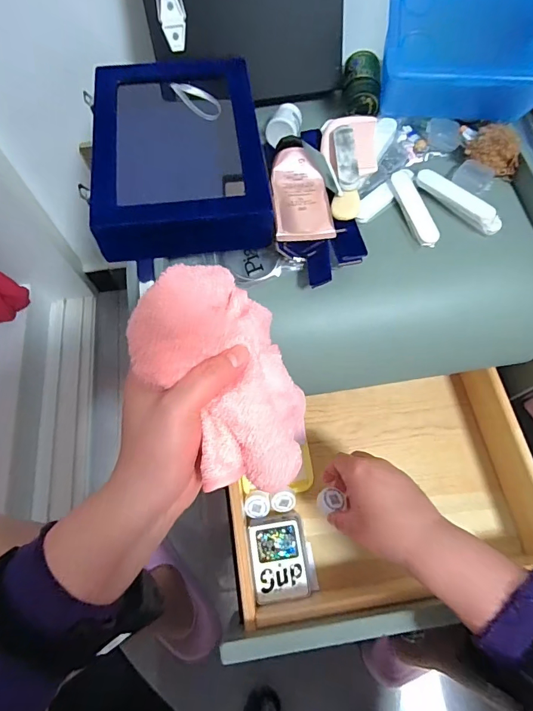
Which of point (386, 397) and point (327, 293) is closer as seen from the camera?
point (327, 293)

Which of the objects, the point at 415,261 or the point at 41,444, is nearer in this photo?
the point at 415,261

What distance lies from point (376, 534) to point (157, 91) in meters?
0.47

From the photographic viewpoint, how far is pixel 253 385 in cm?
26.4

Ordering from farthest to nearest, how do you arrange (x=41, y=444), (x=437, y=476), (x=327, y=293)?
(x=41, y=444)
(x=437, y=476)
(x=327, y=293)

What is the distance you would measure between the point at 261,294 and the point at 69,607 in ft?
0.90

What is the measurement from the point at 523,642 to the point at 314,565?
23.8cm

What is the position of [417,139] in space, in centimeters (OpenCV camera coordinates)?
(16.6, -23.7, 44.2)

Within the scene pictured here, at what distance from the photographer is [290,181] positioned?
378 millimetres

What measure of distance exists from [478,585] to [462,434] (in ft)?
0.85

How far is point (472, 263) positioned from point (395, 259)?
0.08 meters

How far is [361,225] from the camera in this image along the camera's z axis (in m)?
0.41

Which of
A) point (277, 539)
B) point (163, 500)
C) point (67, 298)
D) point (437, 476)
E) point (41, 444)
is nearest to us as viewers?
point (163, 500)

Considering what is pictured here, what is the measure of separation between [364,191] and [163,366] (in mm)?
295

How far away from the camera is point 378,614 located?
1.257ft

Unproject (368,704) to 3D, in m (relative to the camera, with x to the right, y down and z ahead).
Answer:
(0.155, 0.530, 0.638)

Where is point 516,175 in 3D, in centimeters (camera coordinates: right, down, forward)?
(26.6, -19.1, 43.0)

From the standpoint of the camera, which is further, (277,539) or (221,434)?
(277,539)

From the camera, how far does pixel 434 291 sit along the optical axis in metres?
0.42

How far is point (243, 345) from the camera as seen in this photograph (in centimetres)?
27.1

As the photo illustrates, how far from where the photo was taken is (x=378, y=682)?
0.64 m

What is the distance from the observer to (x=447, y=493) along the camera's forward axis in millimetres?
507

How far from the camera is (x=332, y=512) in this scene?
431mm
